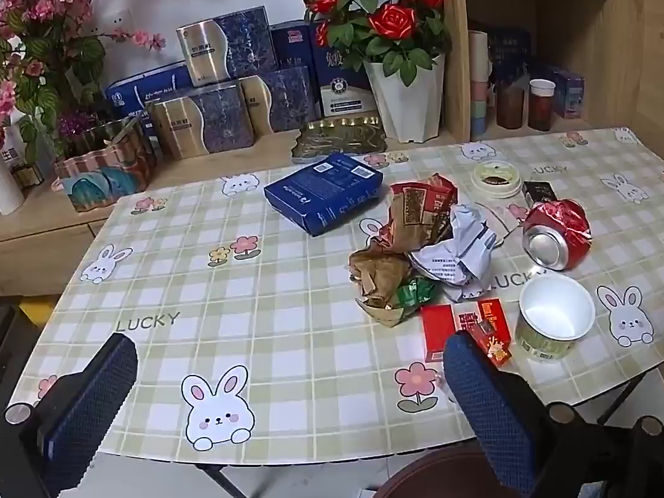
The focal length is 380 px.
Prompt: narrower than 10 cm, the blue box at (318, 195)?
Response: Nope

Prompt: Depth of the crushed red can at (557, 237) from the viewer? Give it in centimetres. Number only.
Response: 36

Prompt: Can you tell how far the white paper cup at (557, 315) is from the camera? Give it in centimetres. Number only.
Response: 32

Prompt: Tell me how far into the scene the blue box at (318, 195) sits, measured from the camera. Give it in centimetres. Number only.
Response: 55

